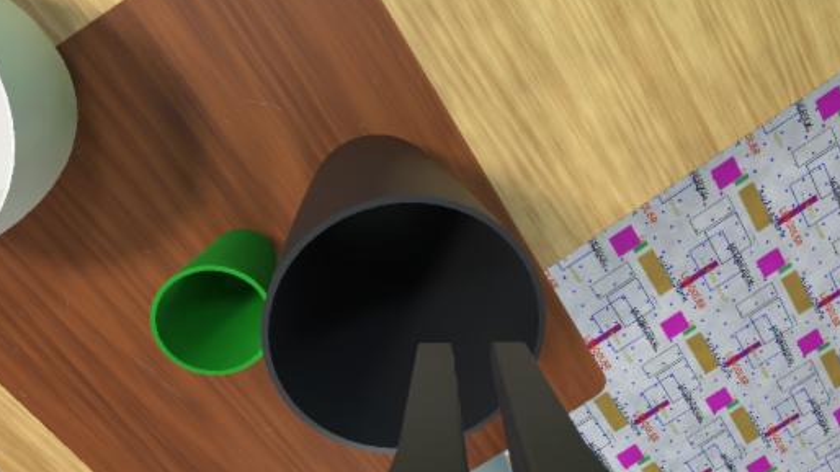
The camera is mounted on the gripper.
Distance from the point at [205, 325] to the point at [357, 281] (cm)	10.6 cm
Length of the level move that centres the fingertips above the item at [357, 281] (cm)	6.2 cm
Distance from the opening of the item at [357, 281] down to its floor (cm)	20.1 cm
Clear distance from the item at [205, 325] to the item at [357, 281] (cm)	2.0 cm
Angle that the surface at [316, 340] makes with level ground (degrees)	89°
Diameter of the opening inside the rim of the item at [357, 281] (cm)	11.0 cm
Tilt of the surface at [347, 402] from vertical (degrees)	1°
